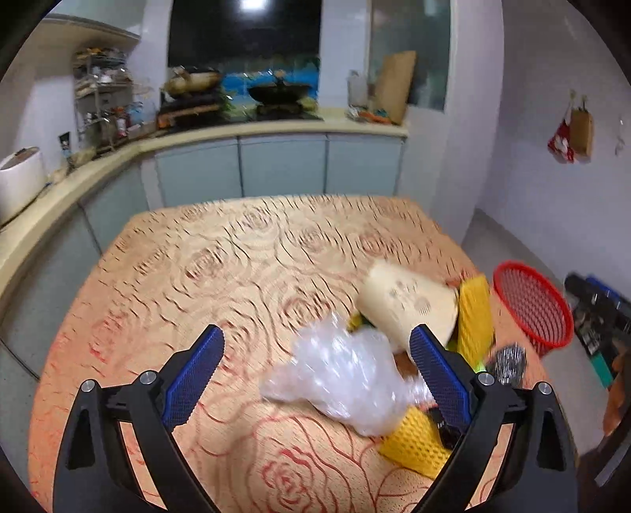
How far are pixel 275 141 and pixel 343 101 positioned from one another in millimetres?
759

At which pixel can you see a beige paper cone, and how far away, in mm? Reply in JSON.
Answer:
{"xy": [410, 304], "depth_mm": 185}

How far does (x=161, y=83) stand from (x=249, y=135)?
2.744 ft

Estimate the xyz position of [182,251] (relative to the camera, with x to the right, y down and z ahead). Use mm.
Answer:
(-208, -16, 343)

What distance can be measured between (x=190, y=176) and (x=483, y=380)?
42.00 inches

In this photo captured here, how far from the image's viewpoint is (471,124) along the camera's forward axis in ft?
2.341

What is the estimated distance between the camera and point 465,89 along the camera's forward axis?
24.14 inches

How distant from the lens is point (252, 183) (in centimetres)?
96.9

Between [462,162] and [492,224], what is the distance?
5.007 ft

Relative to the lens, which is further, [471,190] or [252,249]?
[471,190]

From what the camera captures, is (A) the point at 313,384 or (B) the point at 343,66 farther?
(B) the point at 343,66

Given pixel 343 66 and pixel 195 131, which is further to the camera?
pixel 343 66

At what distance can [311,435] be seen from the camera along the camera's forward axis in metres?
0.162

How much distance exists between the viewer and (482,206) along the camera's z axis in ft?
6.557

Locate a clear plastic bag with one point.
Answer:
[343,375]

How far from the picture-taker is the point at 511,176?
154.8cm

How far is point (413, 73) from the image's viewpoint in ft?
2.580

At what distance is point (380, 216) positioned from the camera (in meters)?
0.449

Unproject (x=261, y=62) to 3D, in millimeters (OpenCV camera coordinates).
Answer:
(-308, -1152, 1031)
